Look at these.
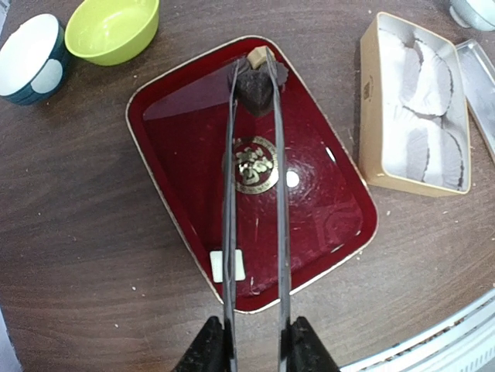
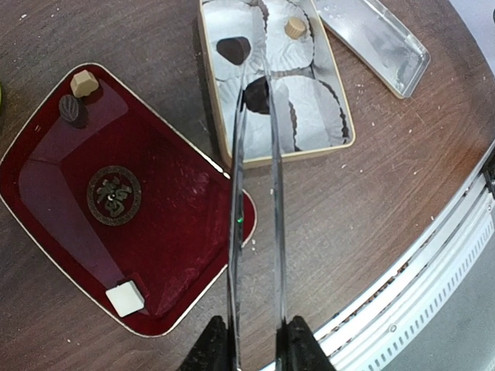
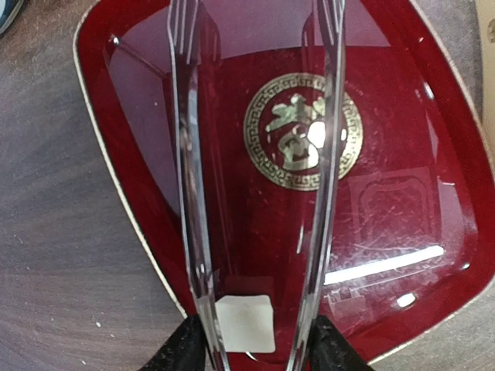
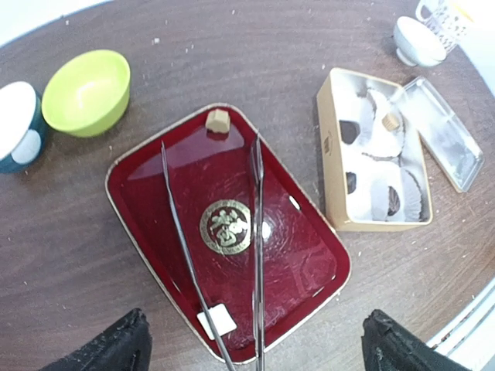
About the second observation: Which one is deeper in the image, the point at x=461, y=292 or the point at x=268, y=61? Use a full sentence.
Of the two, the point at x=268, y=61 and the point at x=461, y=292, the farther is the point at x=461, y=292.
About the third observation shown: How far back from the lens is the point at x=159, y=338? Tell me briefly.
The camera depth at the point at x=159, y=338 is 0.132 m.
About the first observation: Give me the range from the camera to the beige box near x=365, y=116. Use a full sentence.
Seen from the camera, the beige box near x=365, y=116 lies at a depth of 0.241 m.
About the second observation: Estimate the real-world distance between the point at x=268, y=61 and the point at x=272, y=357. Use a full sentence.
The distance separating the point at x=268, y=61 and the point at x=272, y=357 is roughly 0.310 m.
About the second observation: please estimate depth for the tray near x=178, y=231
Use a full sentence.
Seen from the camera, the tray near x=178, y=231 lies at a depth of 0.227 m.
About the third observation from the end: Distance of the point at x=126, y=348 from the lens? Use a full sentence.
From where the picture was taken, the point at x=126, y=348 is about 0.212 m away.
